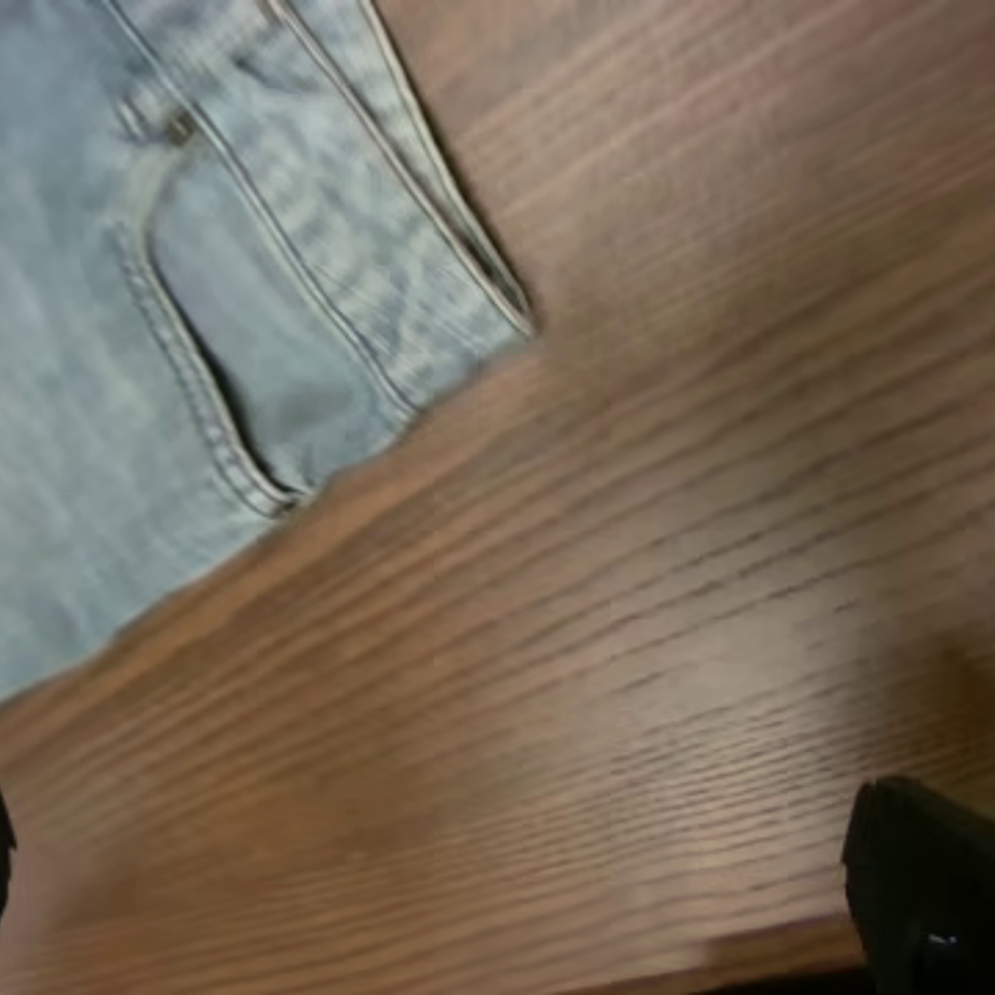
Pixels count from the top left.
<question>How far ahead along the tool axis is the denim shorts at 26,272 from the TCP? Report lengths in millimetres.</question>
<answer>Close to 213 millimetres.</answer>
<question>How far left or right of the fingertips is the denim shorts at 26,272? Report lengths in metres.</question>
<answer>0.128 metres left.</answer>
